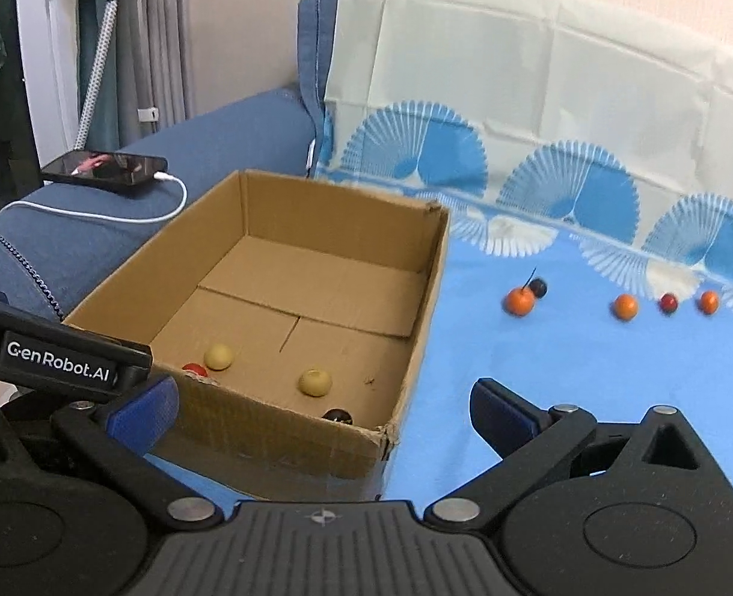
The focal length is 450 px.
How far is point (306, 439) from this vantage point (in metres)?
0.29

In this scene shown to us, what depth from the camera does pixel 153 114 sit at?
0.85 m

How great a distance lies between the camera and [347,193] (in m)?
0.55

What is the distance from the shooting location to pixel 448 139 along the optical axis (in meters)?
0.76

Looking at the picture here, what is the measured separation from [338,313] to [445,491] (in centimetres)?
23.8

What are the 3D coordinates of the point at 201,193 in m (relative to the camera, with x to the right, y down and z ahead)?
(-0.202, -0.127, 0.517)

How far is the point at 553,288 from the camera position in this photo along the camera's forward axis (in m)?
0.63

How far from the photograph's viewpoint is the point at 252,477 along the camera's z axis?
1.107 ft

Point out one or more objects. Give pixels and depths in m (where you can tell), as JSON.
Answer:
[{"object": "blue sheet", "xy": [600, 412]}, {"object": "small dark berry", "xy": [538, 287], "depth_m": 0.604}]

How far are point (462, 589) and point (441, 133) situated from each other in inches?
31.37

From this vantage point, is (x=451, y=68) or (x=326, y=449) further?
(x=451, y=68)

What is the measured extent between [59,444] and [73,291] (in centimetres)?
35.5

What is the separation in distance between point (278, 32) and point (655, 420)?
1.12 meters

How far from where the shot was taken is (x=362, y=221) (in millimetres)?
567

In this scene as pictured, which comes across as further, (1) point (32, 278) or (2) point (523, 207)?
(2) point (523, 207)

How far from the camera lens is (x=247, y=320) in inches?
19.53

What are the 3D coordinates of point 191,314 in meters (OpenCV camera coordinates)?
(-0.199, 0.021, 0.488)

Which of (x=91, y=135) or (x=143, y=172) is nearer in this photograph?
(x=143, y=172)
